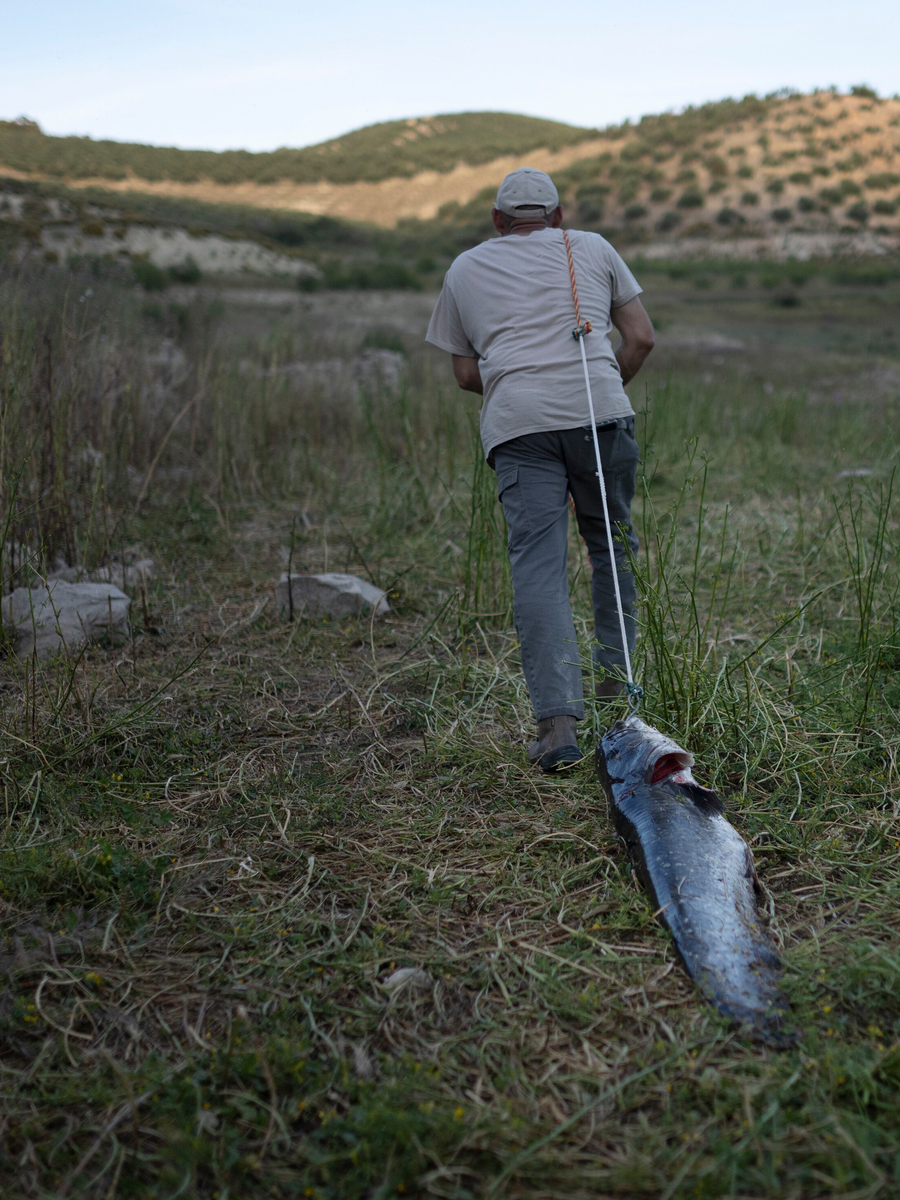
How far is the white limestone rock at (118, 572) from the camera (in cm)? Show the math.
Edges: (90, 578), (155, 570)
Physical size ≈ 29.1 cm
Apparent size = sqrt((155 - 90)^2 + (578 - 570)^2) = 65 px
Focal length ≈ 1020 px
Distance = focal length * physical size / apparent size = 1020 * 29.1 / 65 = 456.6 cm
